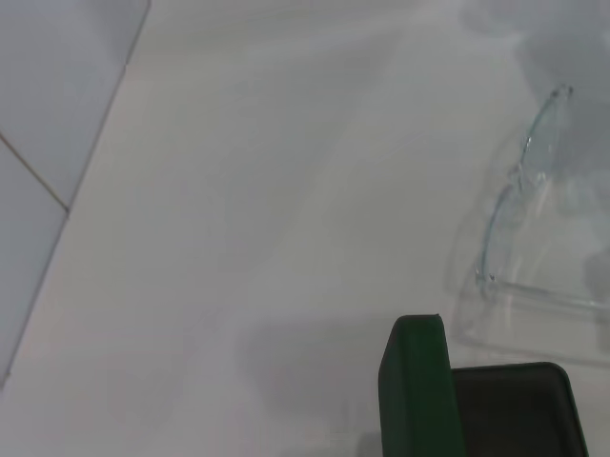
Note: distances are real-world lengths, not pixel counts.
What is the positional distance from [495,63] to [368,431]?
11.68 inches

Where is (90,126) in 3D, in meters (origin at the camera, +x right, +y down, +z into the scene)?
(-0.181, -0.091, 0.507)

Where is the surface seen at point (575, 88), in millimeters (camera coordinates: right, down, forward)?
(192, -100, 408)

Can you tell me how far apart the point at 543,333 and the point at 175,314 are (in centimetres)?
22.2

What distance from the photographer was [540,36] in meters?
0.450

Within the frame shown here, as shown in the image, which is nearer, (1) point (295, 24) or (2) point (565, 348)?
(2) point (565, 348)

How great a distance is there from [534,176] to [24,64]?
0.359m

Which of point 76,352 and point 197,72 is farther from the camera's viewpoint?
point 197,72

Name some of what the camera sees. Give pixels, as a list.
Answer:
- tray (515, 408)

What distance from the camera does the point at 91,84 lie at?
513mm

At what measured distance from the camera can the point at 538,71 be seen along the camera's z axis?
16.84 inches

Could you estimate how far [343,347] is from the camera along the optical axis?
0.333 meters

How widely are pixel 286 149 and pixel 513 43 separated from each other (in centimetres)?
19.4

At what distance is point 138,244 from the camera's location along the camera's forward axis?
0.433 meters

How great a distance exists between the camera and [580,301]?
31.1cm

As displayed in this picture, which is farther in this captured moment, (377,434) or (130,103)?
(130,103)

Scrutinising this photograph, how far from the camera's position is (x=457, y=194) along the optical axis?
37.9cm

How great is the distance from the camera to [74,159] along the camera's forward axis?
48.0 cm
